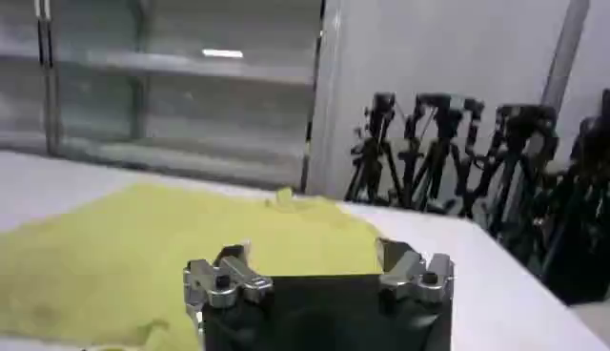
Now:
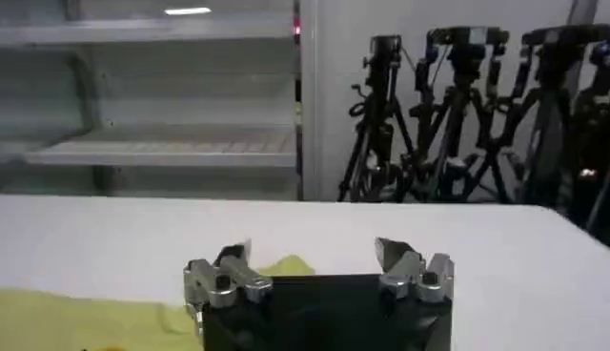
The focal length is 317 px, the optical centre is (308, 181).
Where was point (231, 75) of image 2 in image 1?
[258, 109]
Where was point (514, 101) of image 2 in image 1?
[489, 160]
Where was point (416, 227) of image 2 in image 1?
[374, 219]
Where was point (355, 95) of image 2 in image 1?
[356, 137]
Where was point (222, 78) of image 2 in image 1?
[250, 111]
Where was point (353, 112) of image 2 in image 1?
[354, 151]
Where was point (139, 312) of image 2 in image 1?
[194, 228]
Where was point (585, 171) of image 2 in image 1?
[536, 218]
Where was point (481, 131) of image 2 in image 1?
[459, 180]
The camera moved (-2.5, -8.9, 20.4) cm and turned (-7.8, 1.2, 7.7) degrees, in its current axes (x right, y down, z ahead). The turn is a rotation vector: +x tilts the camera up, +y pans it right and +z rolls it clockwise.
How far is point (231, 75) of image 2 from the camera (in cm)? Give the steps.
In image 1: (258, 109)
Lens distortion: small
Without the rotation = (258, 109) rotated by (7.8, -1.2, -7.7) degrees = (236, 70)
Parallax in x = 236 − 231 = 5 px, too small to triangulate
Estimated depth ≈ 122.6 cm
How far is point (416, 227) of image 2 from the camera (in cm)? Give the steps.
In image 1: (374, 219)
Lens distortion: small
Without the rotation = (374, 219) rotated by (7.8, -1.2, -7.7) degrees = (368, 167)
Parallax in y = 167 − 227 = -60 px
Pixels from centre = 167 − 181 = -14 px
Depth = (focal length × move down − pixels from centre × move ahead) ÷ parallax = (317 × (-8.9) − (-14) × 20.4) ÷ (-60) = (-2821.3 − (-285.6)) ÷ (-60) = -2535.7 ÷ (-60) = 42.3 cm
